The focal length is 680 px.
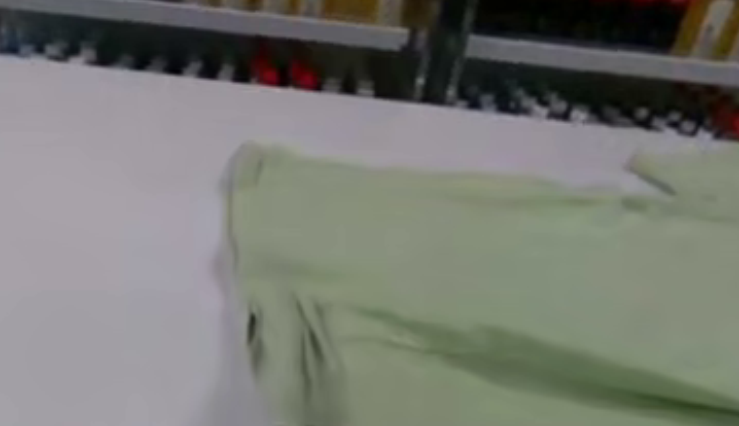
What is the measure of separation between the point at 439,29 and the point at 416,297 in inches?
38.68

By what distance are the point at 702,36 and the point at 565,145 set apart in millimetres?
988

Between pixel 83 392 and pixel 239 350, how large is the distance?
0.079m

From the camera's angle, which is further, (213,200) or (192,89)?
(192,89)

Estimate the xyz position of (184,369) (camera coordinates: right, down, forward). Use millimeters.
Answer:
(-89, 75, 310)

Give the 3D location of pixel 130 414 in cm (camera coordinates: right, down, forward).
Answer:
(-10.5, 8.9, 28.0)

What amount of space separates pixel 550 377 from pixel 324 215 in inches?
6.60

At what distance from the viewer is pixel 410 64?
132.8cm

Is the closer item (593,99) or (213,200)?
(213,200)

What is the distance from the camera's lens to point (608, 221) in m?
0.472

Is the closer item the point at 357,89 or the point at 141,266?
the point at 141,266

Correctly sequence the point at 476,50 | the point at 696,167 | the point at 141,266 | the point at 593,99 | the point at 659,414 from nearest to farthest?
the point at 659,414 → the point at 141,266 → the point at 696,167 → the point at 476,50 → the point at 593,99

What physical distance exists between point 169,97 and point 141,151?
0.106 meters

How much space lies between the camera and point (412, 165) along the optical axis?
0.540 m

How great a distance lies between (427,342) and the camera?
0.332 m

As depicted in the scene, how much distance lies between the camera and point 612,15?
1433mm

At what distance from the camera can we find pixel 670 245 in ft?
1.494

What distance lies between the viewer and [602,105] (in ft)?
5.401

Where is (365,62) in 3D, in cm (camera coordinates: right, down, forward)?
(-1.6, -33.2, 156.8)

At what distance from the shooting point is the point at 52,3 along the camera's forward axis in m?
1.213

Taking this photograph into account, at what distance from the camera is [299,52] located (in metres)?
1.516

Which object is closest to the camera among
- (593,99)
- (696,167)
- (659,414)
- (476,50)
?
(659,414)

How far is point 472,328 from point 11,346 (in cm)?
22.5
